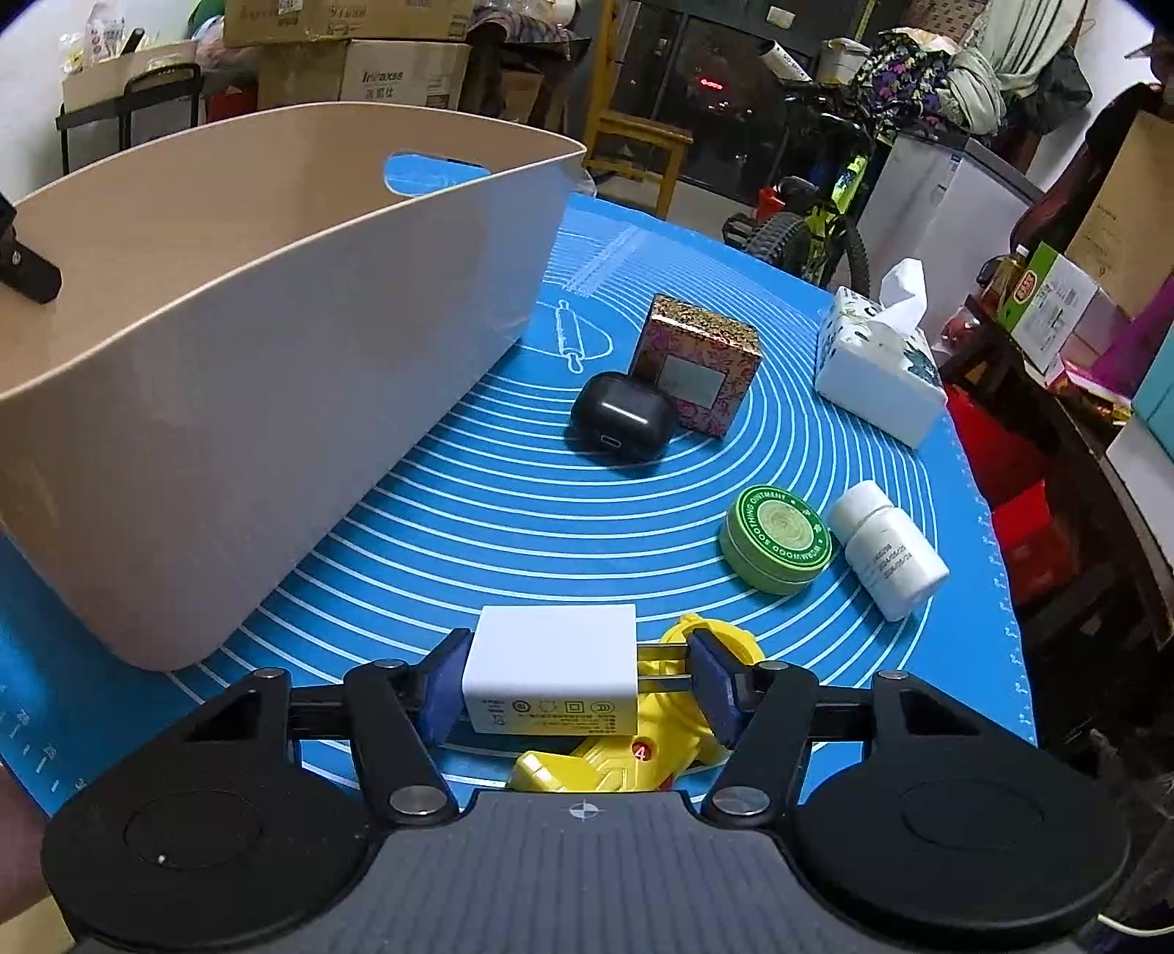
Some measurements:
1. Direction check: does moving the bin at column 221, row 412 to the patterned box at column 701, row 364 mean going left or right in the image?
right
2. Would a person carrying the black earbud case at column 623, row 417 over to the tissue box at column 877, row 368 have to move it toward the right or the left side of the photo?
right
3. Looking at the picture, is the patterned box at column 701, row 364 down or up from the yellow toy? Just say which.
up
